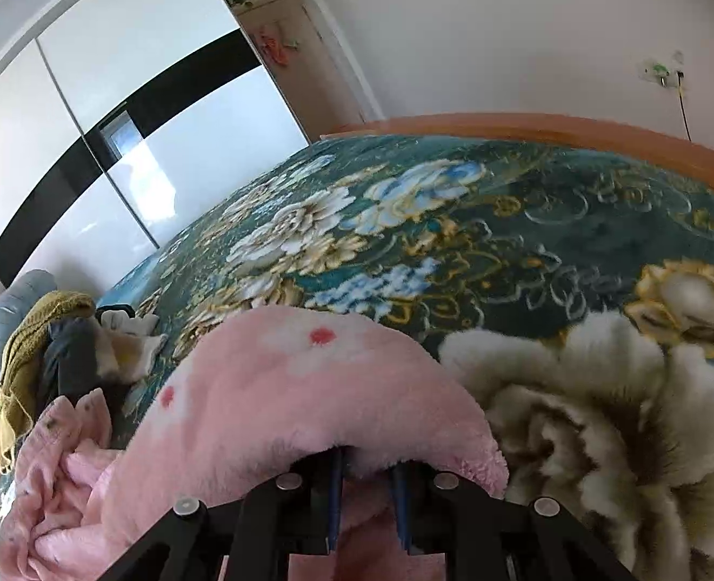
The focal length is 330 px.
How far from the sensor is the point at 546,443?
0.419ft

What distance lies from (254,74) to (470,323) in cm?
185.5

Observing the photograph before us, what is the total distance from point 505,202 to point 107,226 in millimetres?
1917

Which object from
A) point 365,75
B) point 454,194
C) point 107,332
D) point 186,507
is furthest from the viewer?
point 365,75

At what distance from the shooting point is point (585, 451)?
0.373 ft

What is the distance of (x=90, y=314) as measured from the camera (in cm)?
40.6

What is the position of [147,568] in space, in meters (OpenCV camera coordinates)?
(-0.045, 0.056, 0.040)

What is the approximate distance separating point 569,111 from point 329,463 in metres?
1.853

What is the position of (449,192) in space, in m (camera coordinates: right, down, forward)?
(0.109, -0.118, 0.376)

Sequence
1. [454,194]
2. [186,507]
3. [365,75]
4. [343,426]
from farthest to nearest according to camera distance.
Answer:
[365,75], [454,194], [343,426], [186,507]

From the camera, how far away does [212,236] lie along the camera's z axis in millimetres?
854

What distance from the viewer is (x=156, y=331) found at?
0.510 meters

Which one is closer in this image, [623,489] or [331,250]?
[623,489]

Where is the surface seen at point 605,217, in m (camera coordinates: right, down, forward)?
(0.206, -0.069, 0.217)

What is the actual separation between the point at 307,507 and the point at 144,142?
192.3 cm

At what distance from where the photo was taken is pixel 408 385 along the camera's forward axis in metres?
0.093

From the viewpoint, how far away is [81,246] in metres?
1.393

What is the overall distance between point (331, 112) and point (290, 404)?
3.407 metres

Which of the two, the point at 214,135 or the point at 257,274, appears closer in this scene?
the point at 257,274

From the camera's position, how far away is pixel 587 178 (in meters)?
0.274

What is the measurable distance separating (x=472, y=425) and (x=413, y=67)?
2714mm

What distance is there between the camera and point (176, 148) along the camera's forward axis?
1.468 m

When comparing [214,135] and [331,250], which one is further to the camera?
[214,135]
